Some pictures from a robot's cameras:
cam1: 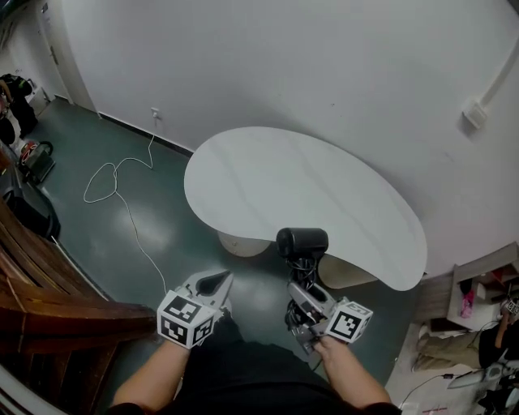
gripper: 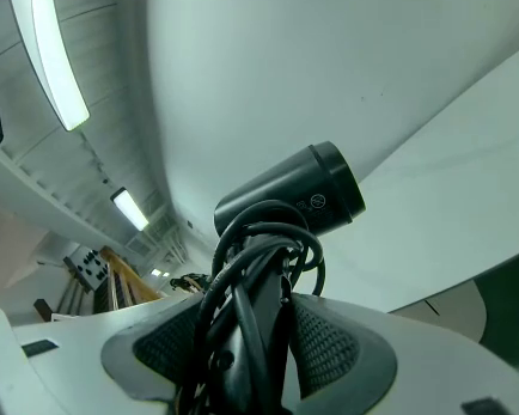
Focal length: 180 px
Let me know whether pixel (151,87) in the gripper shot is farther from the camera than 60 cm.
yes
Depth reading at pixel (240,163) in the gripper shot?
roughly 119.9 cm
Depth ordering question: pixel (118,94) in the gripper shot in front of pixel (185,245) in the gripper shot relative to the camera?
yes
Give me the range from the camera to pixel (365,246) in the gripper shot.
roughly 44.4 cm
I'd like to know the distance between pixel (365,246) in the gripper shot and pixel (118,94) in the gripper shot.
roughly 200.1 cm
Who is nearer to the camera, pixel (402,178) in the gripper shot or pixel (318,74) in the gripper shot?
pixel (402,178) in the gripper shot
